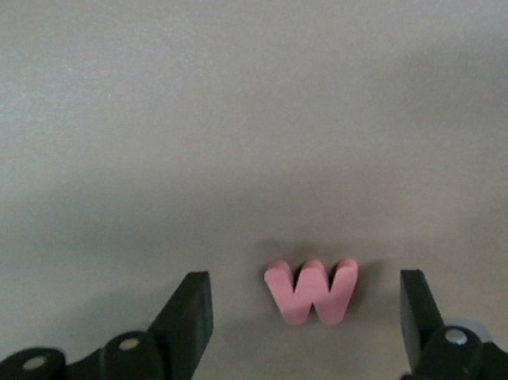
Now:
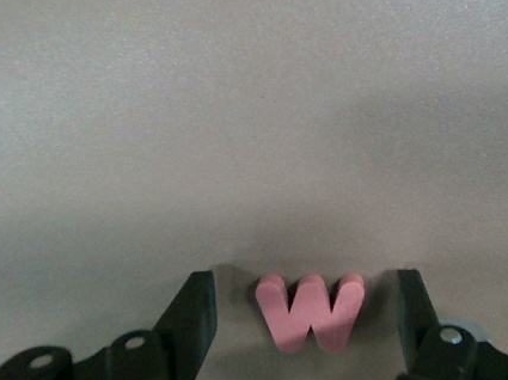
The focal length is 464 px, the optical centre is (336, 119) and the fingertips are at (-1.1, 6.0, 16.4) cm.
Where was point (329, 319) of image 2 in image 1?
[328, 298]
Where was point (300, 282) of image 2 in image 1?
[303, 266]
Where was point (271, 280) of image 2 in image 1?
[277, 263]
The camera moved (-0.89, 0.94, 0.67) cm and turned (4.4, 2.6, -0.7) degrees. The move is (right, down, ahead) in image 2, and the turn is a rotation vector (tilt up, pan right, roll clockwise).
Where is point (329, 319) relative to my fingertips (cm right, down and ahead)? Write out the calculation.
In image 1: (328, 298)
Lens distortion: small
Corrected for the turn = (328, 298) rotated by (-4.4, -2.6, 0.7) degrees = (304, 340)
Parallax in x = 304 - 329 = -25 px
Pixels from centre = 304 - 336 = -32 px
Depth = (focal length * move right - pixels from centre * move ahead) / parallax = (464 * (-0.89) - (-32) * 0.67) / (-25) = (-412.96 - (-21.44)) / (-25) = -391.52 / (-25) = 15.7 cm
Right of the camera = (x - centre x) * depth / focal length = (329 - 336) * 15.7 / 464 = -0.2 cm
Down from the camera = (y - centre y) * depth / focal length = (319 - 119) * 15.7 / 464 = 6.8 cm
Offset = (right, down, depth) - fingertips = (-0.2, 6.8, 15.7) - (-1.1, 6.0, 16.4) = (0.9, 0.8, -0.7) cm
Between the fingers? yes
